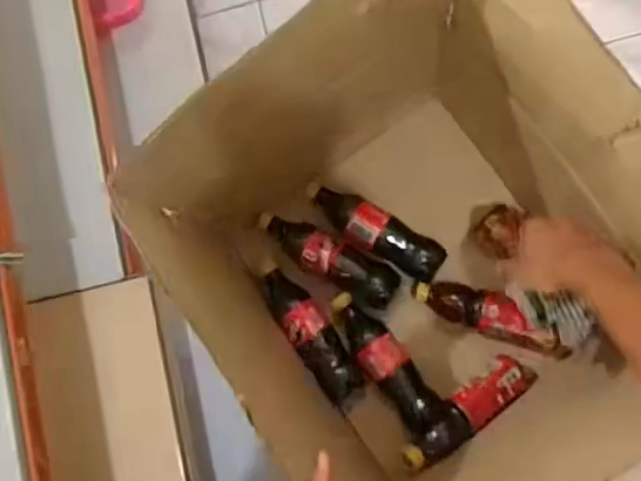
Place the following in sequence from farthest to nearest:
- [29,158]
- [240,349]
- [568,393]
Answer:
[29,158] > [240,349] > [568,393]

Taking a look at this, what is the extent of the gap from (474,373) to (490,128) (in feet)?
1.06

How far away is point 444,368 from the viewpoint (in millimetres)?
911

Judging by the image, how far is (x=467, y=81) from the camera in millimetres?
788

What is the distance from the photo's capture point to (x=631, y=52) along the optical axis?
1.41 meters

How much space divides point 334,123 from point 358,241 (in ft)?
0.52

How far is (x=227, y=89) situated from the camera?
603mm

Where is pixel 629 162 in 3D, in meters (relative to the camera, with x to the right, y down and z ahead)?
(0.264, -0.067, 0.578)

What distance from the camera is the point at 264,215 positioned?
0.90 meters

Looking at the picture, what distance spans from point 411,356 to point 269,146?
1.119 ft

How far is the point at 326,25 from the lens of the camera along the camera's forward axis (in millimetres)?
602

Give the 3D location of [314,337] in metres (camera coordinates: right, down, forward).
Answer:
(-0.008, 0.125, 0.875)

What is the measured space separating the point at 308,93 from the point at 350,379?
42.6cm

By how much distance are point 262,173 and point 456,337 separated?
339 millimetres

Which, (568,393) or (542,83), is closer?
(542,83)

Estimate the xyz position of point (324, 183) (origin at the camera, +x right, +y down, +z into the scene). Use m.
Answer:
(0.006, -0.077, 0.911)

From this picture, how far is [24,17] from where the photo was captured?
1039mm

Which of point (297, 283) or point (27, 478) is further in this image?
point (297, 283)

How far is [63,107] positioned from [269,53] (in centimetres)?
57.3

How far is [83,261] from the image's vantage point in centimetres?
104.8

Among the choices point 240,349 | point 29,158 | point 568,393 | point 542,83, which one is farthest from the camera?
point 29,158

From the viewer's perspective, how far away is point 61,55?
1.05 metres
